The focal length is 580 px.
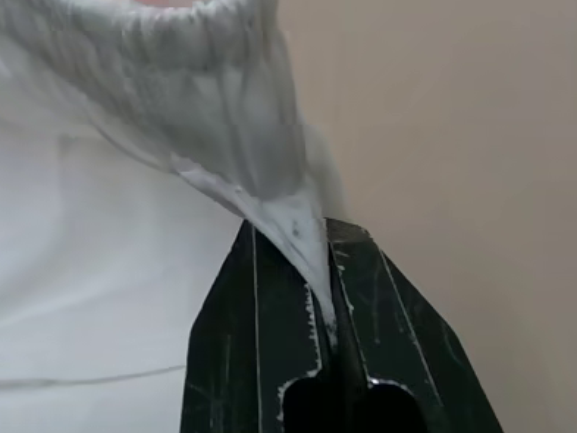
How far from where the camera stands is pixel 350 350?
0.064m

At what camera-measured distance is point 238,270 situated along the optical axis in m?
0.069

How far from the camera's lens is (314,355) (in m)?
0.062

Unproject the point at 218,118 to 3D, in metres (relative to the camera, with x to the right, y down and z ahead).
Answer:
(-0.008, -0.012, 0.068)

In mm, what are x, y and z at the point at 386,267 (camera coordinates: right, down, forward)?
(12, 6, 71)

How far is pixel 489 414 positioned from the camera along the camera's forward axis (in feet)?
0.200

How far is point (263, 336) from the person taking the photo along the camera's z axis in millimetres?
63

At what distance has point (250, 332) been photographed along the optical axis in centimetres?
6.3

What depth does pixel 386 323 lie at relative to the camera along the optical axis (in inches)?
2.58

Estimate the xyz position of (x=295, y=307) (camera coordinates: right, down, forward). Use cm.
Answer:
(0.1, 1.0, 6.6)

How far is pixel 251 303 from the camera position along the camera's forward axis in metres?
0.066

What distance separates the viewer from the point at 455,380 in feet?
0.205
